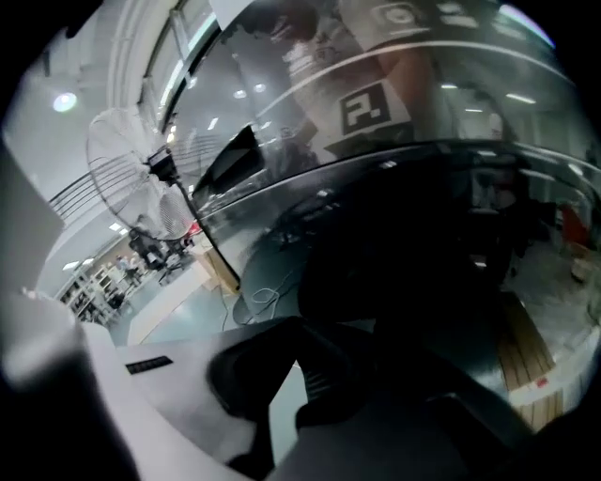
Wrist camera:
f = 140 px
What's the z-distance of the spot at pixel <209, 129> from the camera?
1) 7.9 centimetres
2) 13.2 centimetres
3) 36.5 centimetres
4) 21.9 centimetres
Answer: 1
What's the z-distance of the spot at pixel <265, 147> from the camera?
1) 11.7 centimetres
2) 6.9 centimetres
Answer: 2
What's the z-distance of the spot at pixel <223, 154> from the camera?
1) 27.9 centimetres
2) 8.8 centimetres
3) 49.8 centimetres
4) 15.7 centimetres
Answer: 2
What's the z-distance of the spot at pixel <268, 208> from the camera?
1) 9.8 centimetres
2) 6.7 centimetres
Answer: 1
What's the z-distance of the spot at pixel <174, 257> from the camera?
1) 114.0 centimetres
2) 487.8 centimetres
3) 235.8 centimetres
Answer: 3
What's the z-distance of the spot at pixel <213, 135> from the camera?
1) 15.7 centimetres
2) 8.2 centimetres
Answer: 2
